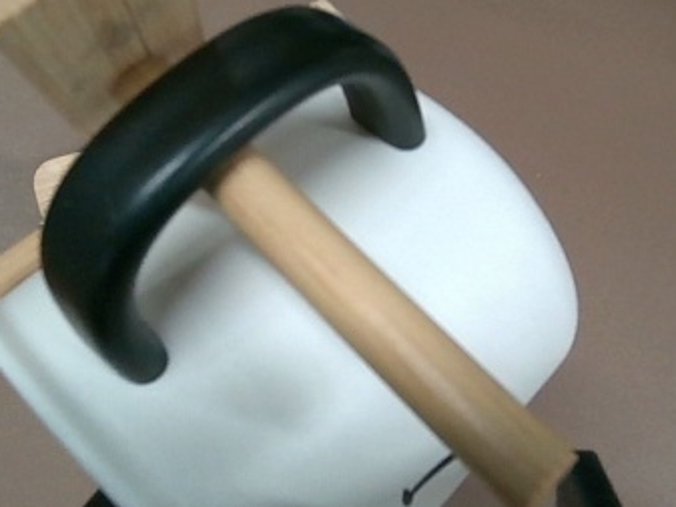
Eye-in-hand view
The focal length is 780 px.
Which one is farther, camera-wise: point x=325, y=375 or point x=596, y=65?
Point x=596, y=65 is further.
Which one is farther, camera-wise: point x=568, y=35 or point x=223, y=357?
Point x=568, y=35 is further.
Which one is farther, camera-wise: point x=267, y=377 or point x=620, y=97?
Point x=620, y=97 is further.
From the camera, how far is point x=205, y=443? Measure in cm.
Roughly 12.0 centimetres.
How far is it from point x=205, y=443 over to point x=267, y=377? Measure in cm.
roughly 1.3 centimetres
